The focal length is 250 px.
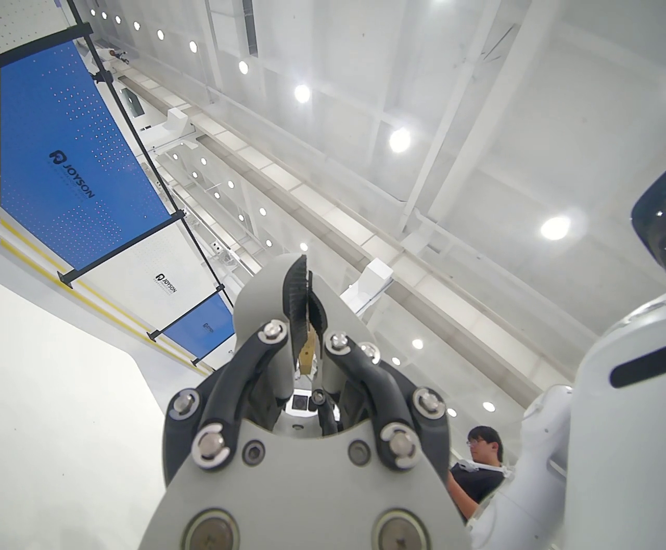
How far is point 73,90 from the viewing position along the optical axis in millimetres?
1365

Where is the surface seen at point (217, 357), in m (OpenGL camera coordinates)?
(-1.901, -1.544, -4.831)

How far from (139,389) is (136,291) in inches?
104.09

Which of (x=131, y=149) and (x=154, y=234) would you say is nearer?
(x=131, y=149)

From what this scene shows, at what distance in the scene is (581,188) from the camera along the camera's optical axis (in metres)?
3.20

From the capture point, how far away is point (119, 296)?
2586mm

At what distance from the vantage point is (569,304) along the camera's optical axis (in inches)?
162.24

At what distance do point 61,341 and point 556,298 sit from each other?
6.11 m

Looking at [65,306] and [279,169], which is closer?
[65,306]

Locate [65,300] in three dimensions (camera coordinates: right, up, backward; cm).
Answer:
(-195.3, -17.4, -183.2)

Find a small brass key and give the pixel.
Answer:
(309, 350)

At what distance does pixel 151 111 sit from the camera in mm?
8305

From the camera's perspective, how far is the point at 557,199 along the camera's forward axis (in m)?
3.46

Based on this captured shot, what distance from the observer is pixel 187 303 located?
11.211ft

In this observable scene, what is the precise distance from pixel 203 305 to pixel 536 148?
5.31m

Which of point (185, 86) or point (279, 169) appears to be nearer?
point (279, 169)

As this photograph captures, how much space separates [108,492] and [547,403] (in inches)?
24.88

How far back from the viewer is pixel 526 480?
0.31 m
